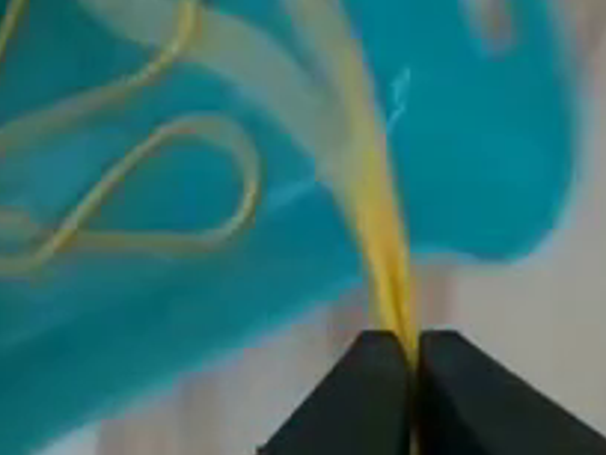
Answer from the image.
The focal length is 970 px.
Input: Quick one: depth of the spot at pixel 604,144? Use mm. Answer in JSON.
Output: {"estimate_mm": 250}
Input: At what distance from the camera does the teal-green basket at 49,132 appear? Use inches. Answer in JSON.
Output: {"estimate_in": 8.0}
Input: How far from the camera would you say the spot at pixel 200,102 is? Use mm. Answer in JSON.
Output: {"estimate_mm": 210}
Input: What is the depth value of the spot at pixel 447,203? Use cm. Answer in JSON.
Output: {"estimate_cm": 20.0}
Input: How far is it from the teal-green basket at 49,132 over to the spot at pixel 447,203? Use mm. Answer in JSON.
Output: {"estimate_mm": 85}
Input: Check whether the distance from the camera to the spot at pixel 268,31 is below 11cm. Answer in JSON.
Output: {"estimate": false}
